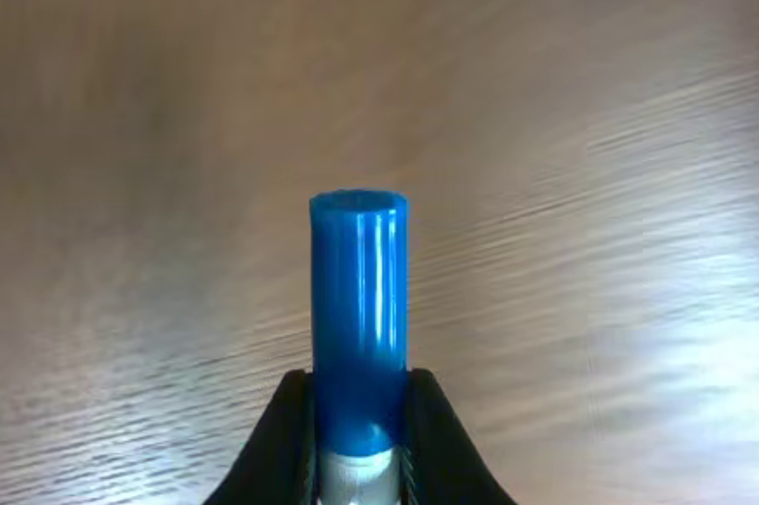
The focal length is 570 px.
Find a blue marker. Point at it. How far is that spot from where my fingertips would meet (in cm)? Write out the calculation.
Where the fingertips would meet: at (360, 398), depth ≈ 9.5 cm
Blue marker: at (358, 216), depth ≈ 7.8 cm
Ahead = object depth - fingertip depth = 7.8 - 9.5 = -1.7 cm
Right of the fingertips ≈ 0.0 cm
Down from the fingertips ≈ -3.1 cm
Straight-line distance = sqrt(ahead^2 + right^2 + down^2) = sqrt((-1.7)^2 + 0.0^2 + (-3.1)^2) = 3.5 cm
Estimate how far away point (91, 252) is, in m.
0.127
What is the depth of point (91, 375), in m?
0.136
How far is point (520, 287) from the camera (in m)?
0.133
